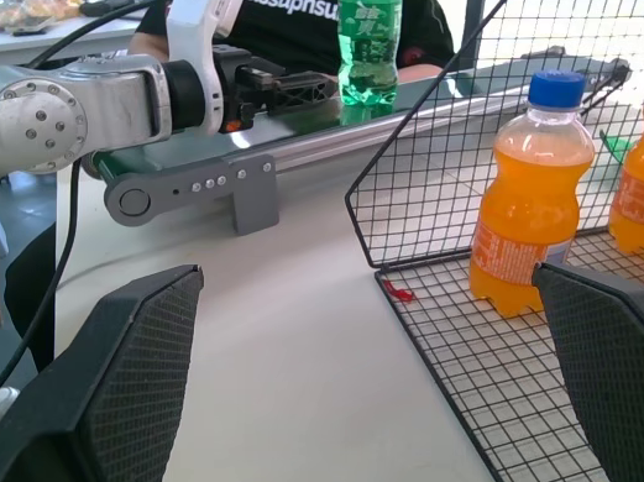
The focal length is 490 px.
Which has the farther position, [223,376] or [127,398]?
[223,376]

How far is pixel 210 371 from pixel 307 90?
242 millimetres

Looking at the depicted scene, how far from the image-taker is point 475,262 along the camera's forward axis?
34.2 cm

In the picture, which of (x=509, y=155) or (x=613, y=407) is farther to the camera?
(x=509, y=155)

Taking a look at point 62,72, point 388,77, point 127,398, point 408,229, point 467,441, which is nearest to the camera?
point 127,398

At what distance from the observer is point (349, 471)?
0.820 feet

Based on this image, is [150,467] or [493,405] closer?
[150,467]

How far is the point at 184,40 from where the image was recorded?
0.356 meters

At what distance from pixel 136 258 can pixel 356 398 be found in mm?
231

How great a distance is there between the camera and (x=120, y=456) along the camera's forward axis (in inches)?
2.51

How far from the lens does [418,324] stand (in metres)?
0.342

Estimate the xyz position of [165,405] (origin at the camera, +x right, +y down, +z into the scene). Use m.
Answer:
(-0.026, 0.027, 0.079)

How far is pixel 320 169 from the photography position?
56.2cm

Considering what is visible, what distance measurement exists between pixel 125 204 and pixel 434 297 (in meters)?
0.243

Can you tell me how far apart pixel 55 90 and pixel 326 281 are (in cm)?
22.4

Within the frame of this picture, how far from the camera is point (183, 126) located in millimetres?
370

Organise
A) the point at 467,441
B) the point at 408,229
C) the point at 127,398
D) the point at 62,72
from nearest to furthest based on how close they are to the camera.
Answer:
1. the point at 127,398
2. the point at 467,441
3. the point at 62,72
4. the point at 408,229

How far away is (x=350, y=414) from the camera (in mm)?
279

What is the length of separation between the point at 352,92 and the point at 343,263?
231 mm

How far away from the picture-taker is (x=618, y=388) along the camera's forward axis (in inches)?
2.89

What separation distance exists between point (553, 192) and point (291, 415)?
203 mm

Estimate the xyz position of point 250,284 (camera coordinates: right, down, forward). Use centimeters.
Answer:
(-5.6, 3.4, 38.3)

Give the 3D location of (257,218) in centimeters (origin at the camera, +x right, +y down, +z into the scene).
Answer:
(-5.8, -2.1, 44.3)
